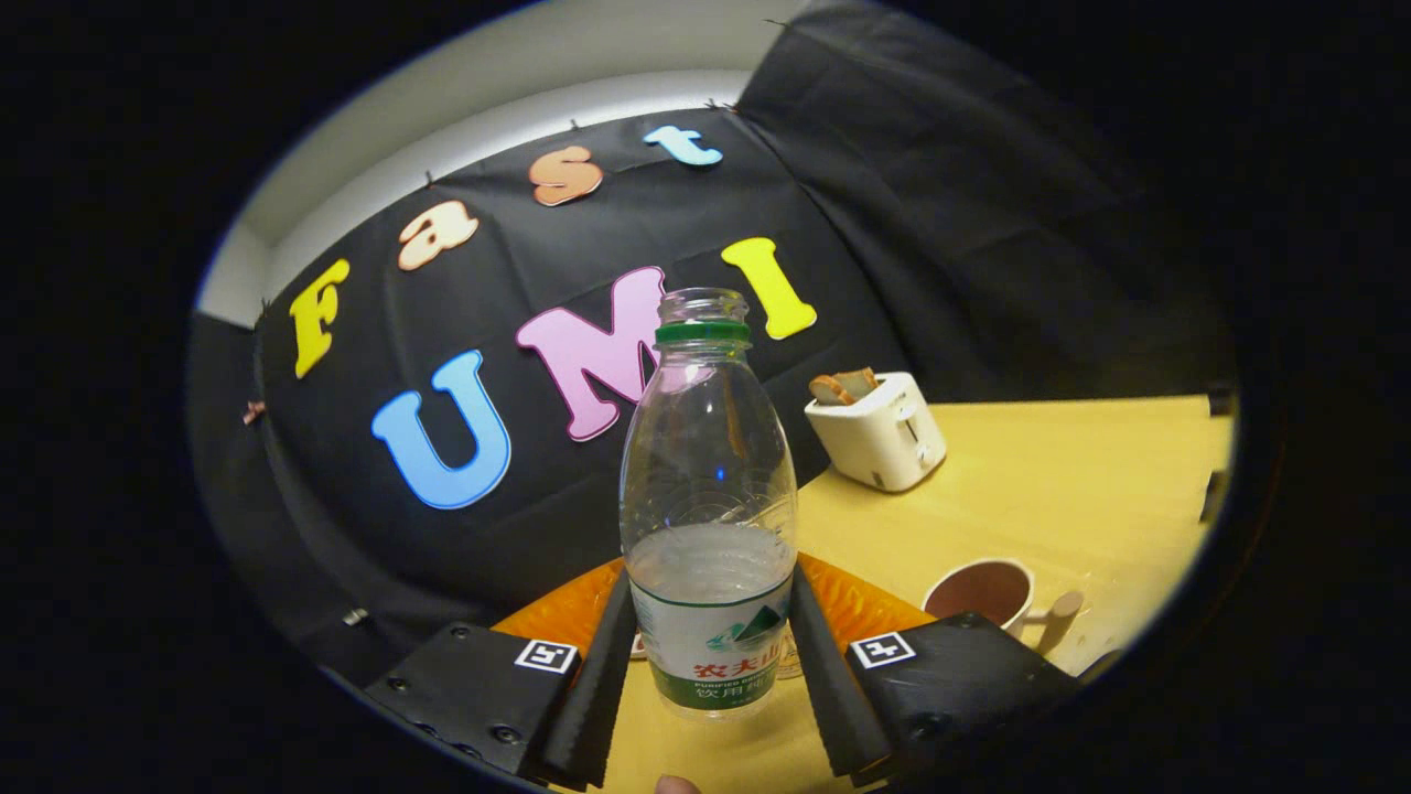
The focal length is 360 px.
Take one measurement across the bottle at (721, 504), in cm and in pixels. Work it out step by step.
True size ≈ 5.6 cm
Edges: (620, 504), (796, 504)
Size in the image = 796 - 620 = 176 px
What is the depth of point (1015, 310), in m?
0.623
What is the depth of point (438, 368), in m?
0.582
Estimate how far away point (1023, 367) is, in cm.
67.0
